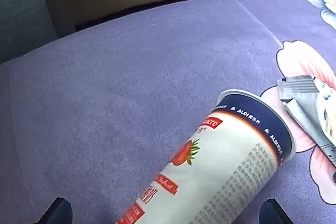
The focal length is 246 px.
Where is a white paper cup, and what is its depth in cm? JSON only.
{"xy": [199, 192], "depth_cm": 11.0}
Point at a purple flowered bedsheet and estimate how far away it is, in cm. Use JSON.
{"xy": [111, 68], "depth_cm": 19.2}
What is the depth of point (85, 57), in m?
0.196
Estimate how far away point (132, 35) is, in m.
0.207
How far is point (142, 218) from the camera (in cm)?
11.1
